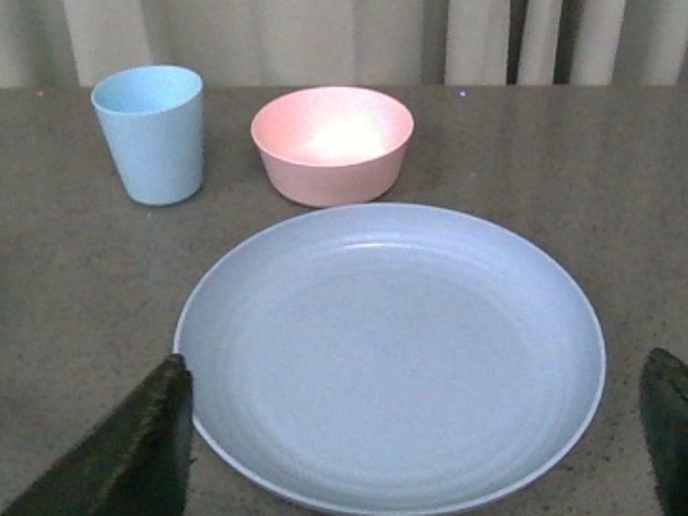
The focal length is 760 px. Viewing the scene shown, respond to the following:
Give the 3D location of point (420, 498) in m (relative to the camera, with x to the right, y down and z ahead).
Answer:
(0.035, 0.109, 0.349)

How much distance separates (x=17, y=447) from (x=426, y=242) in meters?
0.262

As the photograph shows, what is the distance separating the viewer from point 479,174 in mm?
589

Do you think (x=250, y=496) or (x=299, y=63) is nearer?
(x=250, y=496)

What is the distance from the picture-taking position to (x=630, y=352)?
1.414 ft

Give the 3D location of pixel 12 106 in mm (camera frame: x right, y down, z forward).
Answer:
(-312, -142, 700)

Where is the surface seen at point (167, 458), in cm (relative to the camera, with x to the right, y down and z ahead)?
(-2.0, 2.3, 8.8)

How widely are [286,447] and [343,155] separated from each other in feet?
0.957

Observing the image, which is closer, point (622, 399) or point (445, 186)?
point (622, 399)

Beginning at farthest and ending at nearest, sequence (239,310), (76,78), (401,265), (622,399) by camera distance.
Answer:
(76,78) → (401,265) → (239,310) → (622,399)

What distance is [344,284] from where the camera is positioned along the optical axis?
46.8cm

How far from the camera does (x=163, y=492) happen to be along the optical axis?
0.292ft

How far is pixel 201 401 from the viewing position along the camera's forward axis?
0.379 m

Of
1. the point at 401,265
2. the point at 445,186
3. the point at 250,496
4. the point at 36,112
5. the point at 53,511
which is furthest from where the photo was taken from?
the point at 36,112

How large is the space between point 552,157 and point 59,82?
0.493 m

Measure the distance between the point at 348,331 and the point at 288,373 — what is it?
0.147ft

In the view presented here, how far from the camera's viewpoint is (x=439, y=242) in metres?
0.485

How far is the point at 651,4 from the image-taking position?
0.671 m

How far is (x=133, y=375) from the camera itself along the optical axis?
16.78 inches

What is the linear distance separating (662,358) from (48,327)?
16.60 inches

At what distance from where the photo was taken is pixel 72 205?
0.566 meters

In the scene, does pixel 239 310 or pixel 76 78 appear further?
pixel 76 78

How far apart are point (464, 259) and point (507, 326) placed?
58 mm
